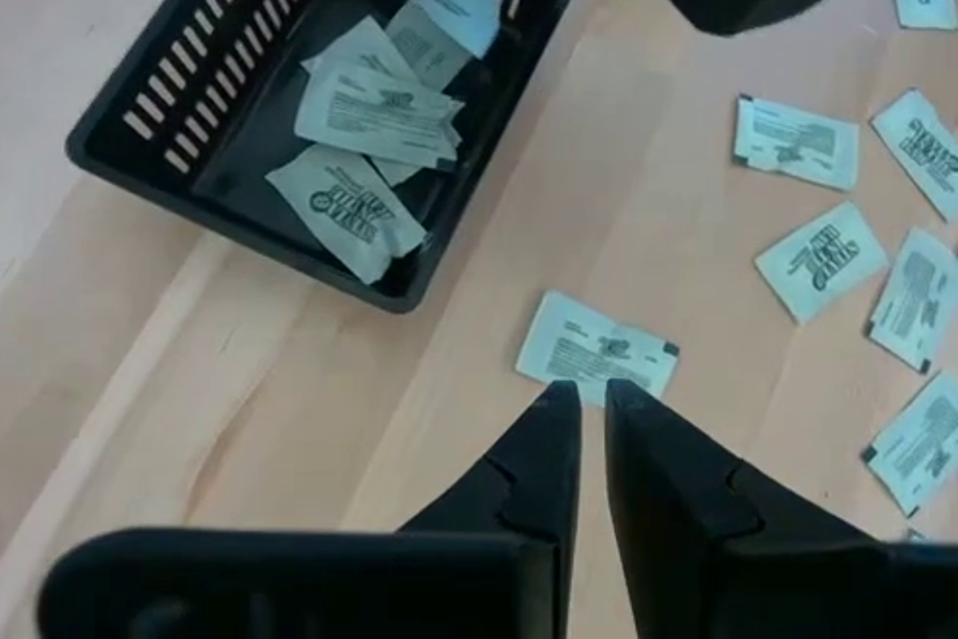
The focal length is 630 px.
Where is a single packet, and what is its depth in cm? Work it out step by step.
Pixel: (599, 348)
Endpoints: (530, 328), (665, 386)
Size in the image = √((665 − 530)² + (386 − 328)²) = 147 px
Actual size ≈ 6.0 cm
Distance from the camera = focal length × actual size / size in the image = 630 × 6.0 / 147 = 25.7 cm
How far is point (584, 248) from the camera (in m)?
0.261
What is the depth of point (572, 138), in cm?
27.0
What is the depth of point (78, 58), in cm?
23.7
